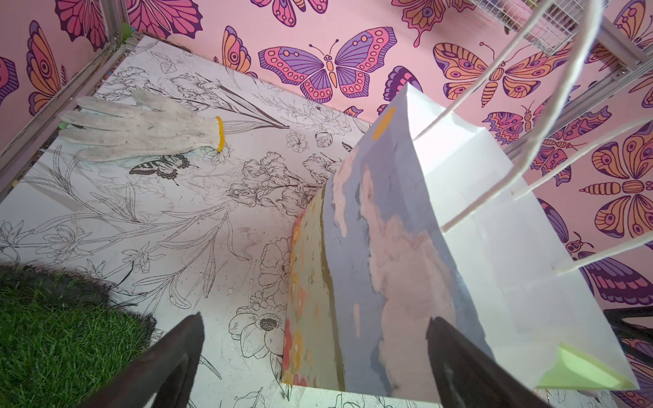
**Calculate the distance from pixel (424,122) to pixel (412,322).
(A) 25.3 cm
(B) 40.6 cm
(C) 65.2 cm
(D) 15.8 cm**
D

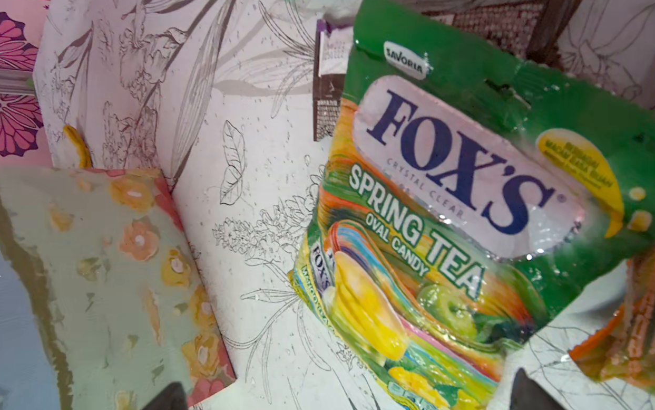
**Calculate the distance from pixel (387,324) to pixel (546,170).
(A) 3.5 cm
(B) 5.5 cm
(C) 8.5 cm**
C

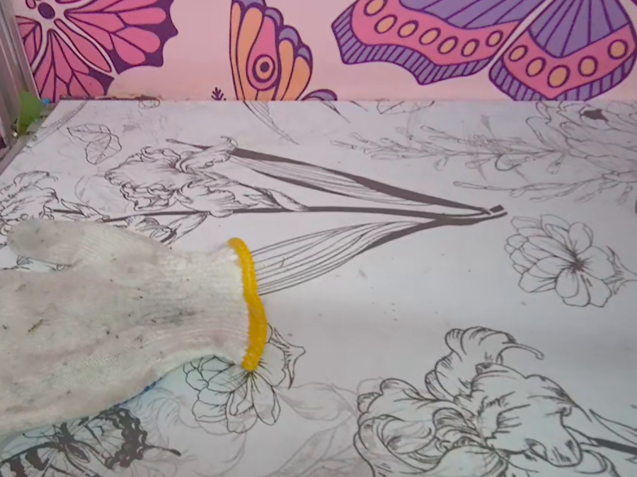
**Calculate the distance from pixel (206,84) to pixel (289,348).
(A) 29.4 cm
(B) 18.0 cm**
A

